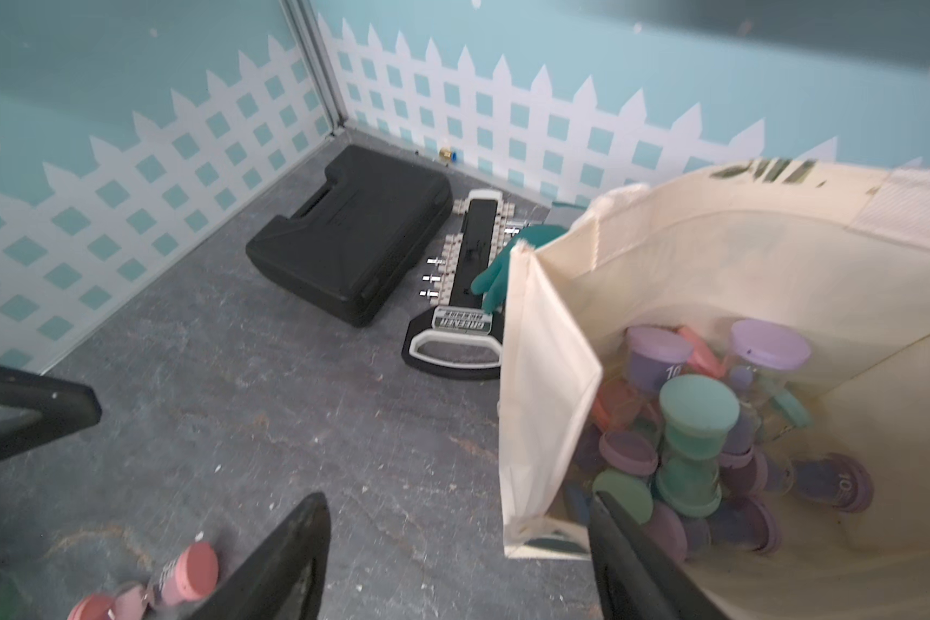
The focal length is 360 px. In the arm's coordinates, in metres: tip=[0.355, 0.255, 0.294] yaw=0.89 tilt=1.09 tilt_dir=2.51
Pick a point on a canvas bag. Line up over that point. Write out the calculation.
Canvas bag: pixel (849, 253)
Going straight down, the gripper lands at: (488, 576)
Offset right in the picture ≈ 0.215 m
Offset up in the picture ≈ 0.135 m
Picture right, in the arm's axes = (cos(yaw), sin(yaw)) = (cos(0.89), sin(0.89)) = (0.629, 0.777)
Picture up, in the arm's axes = (-sin(yaw), cos(yaw)) = (-0.777, 0.629)
Move = offset right × picture right + offset up × picture up = 0.215 × (0.629, 0.777) + 0.135 × (-0.777, 0.629) = (0.030, 0.252) m
Goal = tip + move = (0.355, 0.255) + (0.030, 0.252) = (0.385, 0.507) m
Distance to move = √(0.030² + 0.252²) = 0.254 m
Lined up before the move (within 0.02 m)? 0.254 ≥ 0.02, so no
